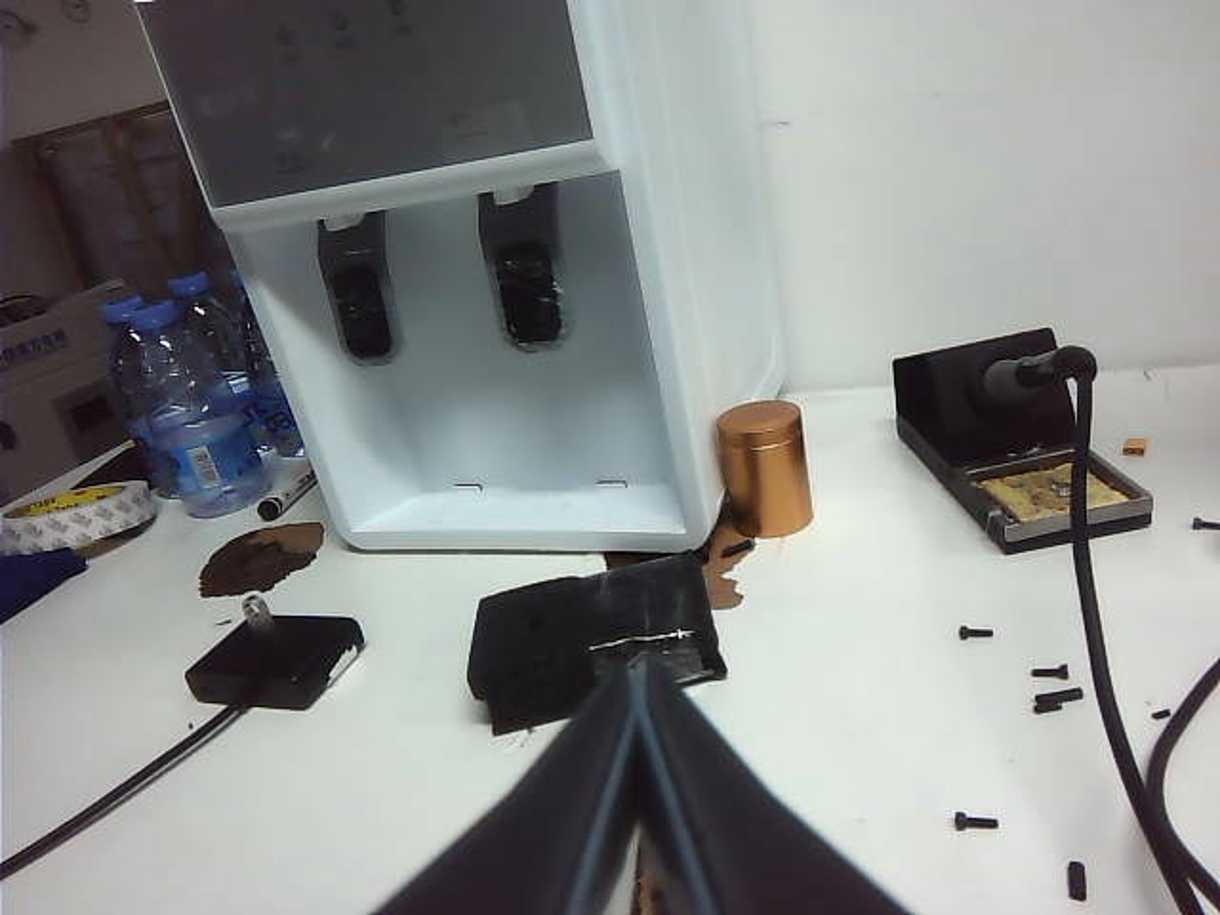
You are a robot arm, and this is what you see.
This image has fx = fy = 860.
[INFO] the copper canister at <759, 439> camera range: 45cm.
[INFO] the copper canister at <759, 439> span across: 4cm.
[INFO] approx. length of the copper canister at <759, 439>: 7cm.
